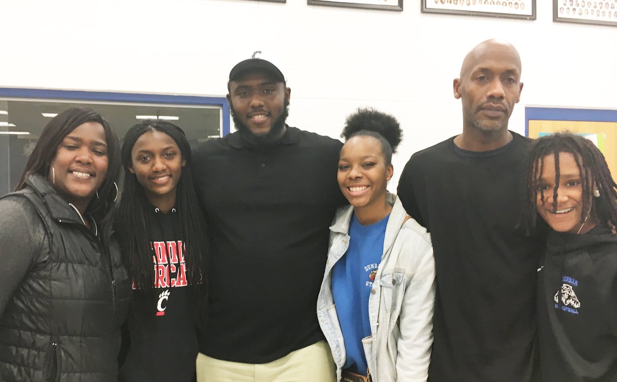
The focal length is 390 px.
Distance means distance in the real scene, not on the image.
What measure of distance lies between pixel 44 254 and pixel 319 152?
1101mm

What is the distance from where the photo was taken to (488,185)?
1.49 meters

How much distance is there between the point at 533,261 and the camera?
4.70 feet

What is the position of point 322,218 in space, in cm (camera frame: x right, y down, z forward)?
(6, 12, 171)

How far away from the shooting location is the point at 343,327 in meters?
1.59

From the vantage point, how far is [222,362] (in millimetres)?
1592

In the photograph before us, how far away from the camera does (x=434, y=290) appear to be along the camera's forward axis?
1526mm

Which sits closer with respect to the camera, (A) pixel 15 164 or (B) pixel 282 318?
(B) pixel 282 318

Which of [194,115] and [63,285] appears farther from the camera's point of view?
[194,115]

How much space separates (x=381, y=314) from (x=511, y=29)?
2706mm

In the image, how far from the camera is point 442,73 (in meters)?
2.98

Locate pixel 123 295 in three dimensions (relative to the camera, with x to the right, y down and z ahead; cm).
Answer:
(-66, 37, 139)

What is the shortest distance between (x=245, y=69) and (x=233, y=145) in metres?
0.33

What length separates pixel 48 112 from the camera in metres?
2.57

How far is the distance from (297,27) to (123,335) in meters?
2.19

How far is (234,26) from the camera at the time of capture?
8.72ft

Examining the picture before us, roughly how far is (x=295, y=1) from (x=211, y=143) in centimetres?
149

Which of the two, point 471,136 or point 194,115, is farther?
point 194,115

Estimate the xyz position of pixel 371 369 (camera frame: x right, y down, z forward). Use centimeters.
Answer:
(25, 69, 150)

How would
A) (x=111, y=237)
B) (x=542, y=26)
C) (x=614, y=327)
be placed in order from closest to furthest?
(x=614, y=327) → (x=111, y=237) → (x=542, y=26)

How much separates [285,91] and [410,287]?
40.0 inches

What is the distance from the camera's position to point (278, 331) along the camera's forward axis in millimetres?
1594

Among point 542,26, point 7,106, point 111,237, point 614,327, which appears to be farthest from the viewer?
point 542,26
